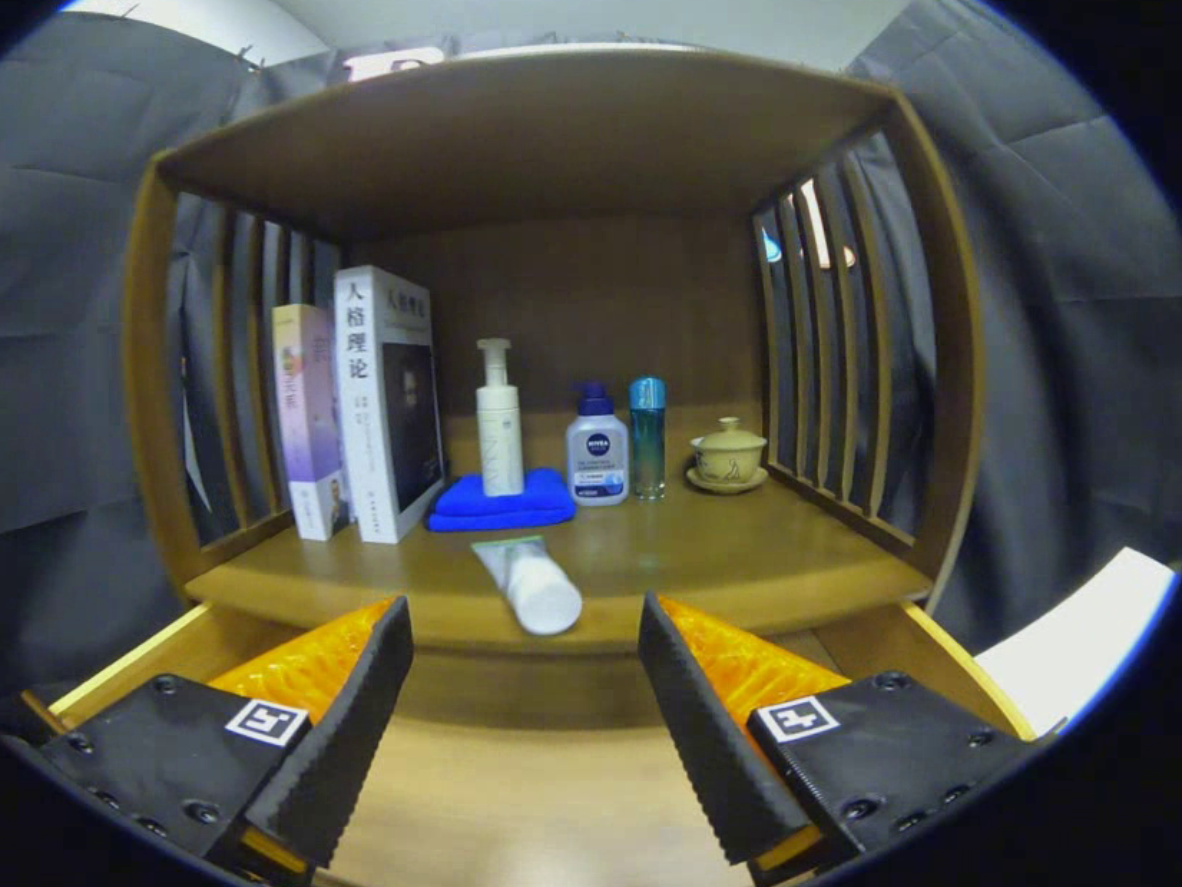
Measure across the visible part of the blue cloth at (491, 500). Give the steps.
True span: about 12.4 cm
Edge pixels: (434, 506), (570, 494)
Span in the image = sqrt((570 - 434)^2 + (506 - 494)^2) = 137 px
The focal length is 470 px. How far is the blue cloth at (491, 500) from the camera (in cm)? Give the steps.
Depth = focal length * true span / span in the image = 470 * 12.4 / 137 = 42.5 cm
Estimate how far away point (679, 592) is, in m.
0.27
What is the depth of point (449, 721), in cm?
26.6
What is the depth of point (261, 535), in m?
0.36
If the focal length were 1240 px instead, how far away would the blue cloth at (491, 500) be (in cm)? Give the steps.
Depth = focal length * true span / span in the image = 1240 * 12.4 / 137 = 112.2 cm
